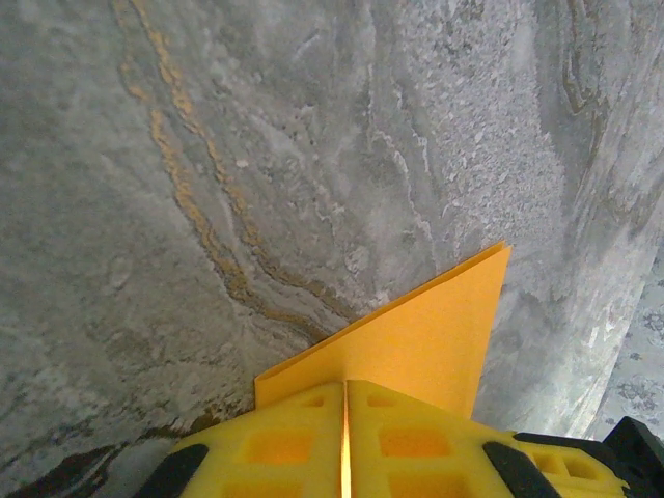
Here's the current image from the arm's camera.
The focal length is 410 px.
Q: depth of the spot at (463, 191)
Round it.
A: 11 cm
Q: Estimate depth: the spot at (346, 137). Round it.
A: 7 cm
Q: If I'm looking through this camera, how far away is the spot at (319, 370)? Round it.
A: 9 cm
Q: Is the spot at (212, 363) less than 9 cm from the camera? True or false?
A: true
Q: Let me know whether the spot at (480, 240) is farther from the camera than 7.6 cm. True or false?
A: true
